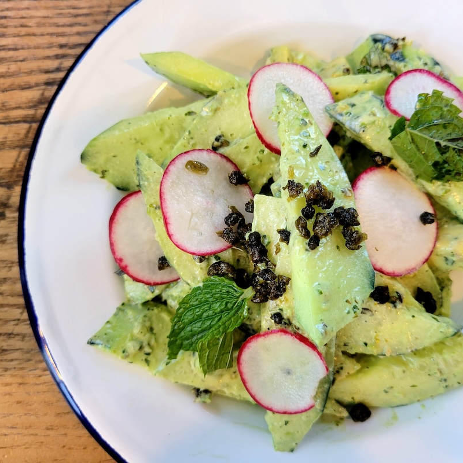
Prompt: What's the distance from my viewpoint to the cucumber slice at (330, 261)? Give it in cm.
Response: 16.0 centimetres

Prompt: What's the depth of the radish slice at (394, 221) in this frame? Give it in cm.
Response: 18.8 centimetres

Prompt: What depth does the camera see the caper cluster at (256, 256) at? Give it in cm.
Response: 17.3 centimetres

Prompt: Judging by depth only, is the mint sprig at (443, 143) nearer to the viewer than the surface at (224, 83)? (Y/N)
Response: Y

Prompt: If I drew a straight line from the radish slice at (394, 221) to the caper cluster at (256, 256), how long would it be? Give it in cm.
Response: 5.6 centimetres

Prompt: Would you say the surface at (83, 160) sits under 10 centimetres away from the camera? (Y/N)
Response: N

